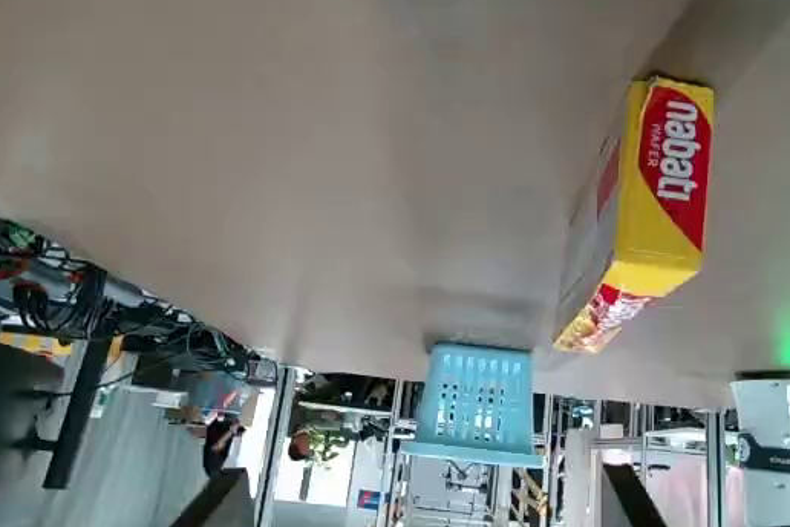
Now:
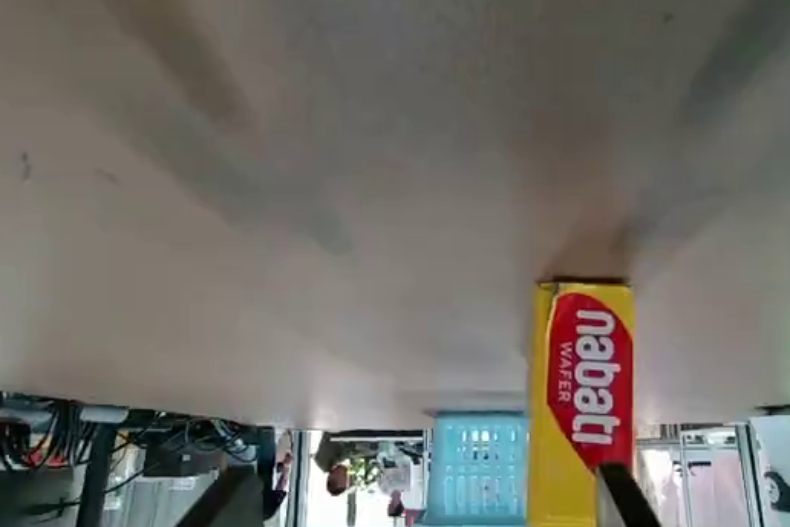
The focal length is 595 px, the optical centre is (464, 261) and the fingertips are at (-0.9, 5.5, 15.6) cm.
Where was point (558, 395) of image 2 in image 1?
[647, 161]
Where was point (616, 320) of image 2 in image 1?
[699, 112]
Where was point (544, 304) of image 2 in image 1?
[638, 96]
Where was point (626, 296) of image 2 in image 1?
[709, 97]
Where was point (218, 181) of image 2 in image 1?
out of view
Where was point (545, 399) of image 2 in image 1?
[636, 163]
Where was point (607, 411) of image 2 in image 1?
[687, 176]
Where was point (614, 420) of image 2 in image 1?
[693, 183]
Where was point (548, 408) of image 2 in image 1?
[638, 170]
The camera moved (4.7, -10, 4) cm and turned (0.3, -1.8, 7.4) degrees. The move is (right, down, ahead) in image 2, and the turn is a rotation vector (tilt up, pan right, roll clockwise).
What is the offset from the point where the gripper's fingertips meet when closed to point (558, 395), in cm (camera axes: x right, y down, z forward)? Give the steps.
Same point in image 1: (647, 161)
Lens distortion: small
Corrected for the turn = (647, 161) rotated by (-0.3, 1.8, -7.4) degrees = (653, 139)
Disparity in y = 139 - 395 = -256 px
Pixels from centre = 139 - 261 = -122 px
Depth = (focal length * move down - pixels from centre * move ahead) / disparity = (595 * (-10) - (-122) * 4) / (-256) = (-5950 - (-488)) / (-256) = -5462 / (-256) = 21.3 cm
Right of the camera = (x - centre x) * depth / focal length = (558 - 464) * 21.3 / 595 = 3.4 cm
Down from the camera = (y - centre y) * depth / focal length = (395 - 261) * 21.3 / 595 = 4.8 cm
Offset = (right, down, depth) - fingertips = (3.4, 4.8, 21.3) - (-0.9, 5.5, 15.6) = (4.3, -0.7, 5.7) cm
Between the fingers? no
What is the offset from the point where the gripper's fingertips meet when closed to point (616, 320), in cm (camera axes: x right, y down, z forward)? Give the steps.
Same point in image 1: (699, 112)
Lens distortion: small
Corrected for the turn = (699, 112) rotated by (-0.3, 1.8, -7.4) degrees = (699, 83)
Disparity in y = 83 - 320 = -237 px
Pixels from centre = 83 - 261 = -178 px
Depth = (focal length * move down - pixels from centre * move ahead) / disparity = (595 * (-10) - (-178) * 4) / (-237) = (-5950 - (-712)) / (-237) = -5238 / (-237) = 22.1 cm
Right of the camera = (x - centre x) * depth / focal length = (616 - 464) * 22.1 / 595 = 5.6 cm
Down from the camera = (y - centre y) * depth / focal length = (320 - 261) * 22.1 / 595 = 2.2 cm
Offset = (right, down, depth) - fingertips = (5.6, 2.2, 22.1) - (-0.9, 5.5, 15.6) = (6.5, -3.3, 6.5) cm
Between the fingers? no
